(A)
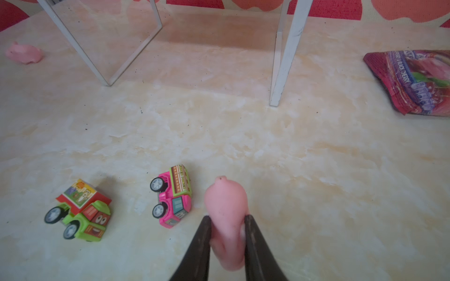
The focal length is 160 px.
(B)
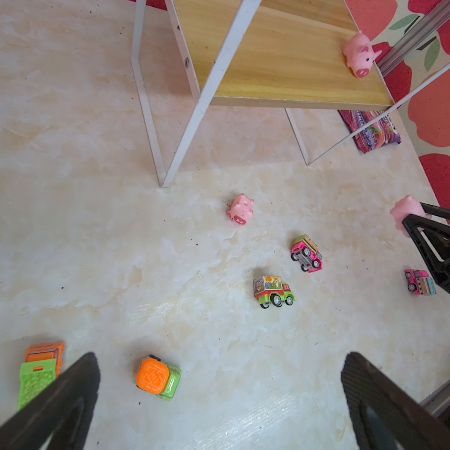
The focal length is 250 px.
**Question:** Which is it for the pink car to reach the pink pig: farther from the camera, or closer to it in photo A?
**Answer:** closer

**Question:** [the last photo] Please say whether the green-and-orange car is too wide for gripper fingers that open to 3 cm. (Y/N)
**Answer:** Y

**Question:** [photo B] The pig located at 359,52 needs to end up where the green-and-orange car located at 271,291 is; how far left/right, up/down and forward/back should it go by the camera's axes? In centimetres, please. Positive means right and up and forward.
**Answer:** (-10.1, -27.8, 2.9)

